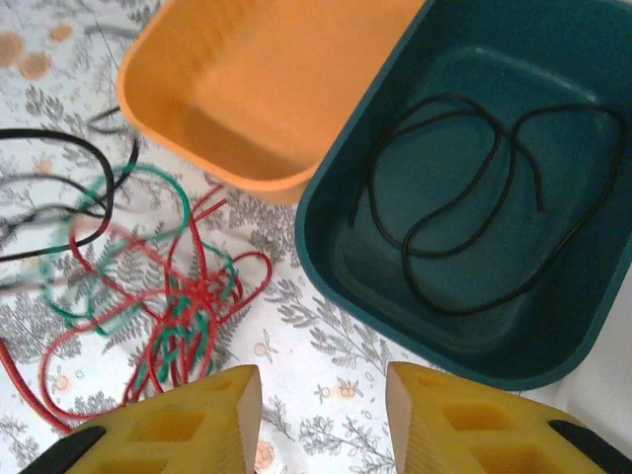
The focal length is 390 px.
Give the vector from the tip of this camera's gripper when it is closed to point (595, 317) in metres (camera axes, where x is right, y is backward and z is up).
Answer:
(0.133, -0.091, -0.004)

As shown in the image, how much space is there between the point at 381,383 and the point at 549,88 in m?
0.247

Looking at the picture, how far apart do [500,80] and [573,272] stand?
6.09 inches

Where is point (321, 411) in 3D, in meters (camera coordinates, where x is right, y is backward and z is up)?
(0.002, -0.250, -0.113)

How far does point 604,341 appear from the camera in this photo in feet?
0.797

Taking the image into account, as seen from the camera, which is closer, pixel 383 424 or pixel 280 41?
pixel 383 424

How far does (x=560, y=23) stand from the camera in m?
0.253

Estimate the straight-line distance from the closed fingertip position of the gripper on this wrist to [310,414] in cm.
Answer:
17.6

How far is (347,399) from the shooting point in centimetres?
25.0

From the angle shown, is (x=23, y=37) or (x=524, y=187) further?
(x=23, y=37)

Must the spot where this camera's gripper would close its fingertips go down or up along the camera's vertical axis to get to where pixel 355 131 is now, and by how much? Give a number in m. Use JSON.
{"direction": "up", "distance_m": 0.098}

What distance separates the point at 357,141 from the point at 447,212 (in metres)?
0.084

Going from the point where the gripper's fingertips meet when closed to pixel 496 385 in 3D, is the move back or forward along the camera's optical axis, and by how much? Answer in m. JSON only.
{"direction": "forward", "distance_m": 0.086}

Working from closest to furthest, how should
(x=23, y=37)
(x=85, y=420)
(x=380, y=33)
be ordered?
(x=85, y=420) → (x=380, y=33) → (x=23, y=37)

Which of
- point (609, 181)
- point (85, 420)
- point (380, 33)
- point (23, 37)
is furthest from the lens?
point (23, 37)

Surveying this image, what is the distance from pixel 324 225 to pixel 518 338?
0.139 meters

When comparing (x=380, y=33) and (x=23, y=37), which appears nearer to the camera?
(x=380, y=33)

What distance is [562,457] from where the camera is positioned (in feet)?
0.177

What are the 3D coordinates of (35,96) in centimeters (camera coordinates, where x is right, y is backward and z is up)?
(-24.9, -33.4, 12.3)

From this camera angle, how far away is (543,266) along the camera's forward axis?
25.1 cm

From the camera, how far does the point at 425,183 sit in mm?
277

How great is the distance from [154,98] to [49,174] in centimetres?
11.7

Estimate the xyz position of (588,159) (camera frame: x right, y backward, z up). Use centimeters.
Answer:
(19.0, -26.9, 5.4)

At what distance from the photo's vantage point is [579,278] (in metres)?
0.215

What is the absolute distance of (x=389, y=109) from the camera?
266 mm

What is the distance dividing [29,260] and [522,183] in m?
0.373

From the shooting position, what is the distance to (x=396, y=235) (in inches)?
10.61
